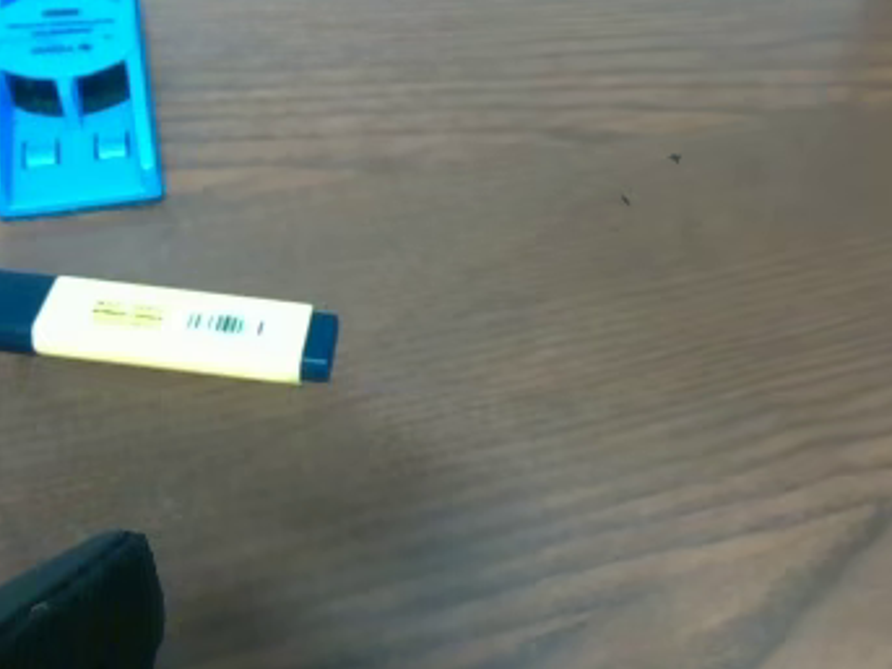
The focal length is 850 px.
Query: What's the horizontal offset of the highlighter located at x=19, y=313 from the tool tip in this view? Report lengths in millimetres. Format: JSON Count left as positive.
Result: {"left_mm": 147}
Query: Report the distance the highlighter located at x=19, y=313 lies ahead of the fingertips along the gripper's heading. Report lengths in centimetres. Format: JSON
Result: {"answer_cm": 13.6}
